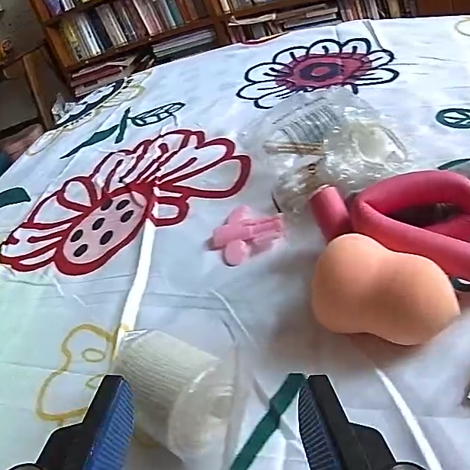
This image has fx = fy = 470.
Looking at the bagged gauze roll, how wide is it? around 4.6 centimeters
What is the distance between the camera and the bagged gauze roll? around 15.0 centimeters
